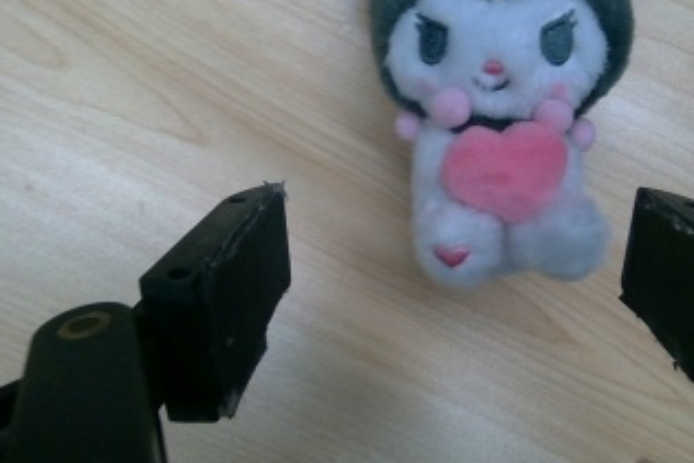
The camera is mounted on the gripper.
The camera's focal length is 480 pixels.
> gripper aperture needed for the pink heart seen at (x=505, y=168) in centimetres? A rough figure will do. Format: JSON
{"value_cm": 3}
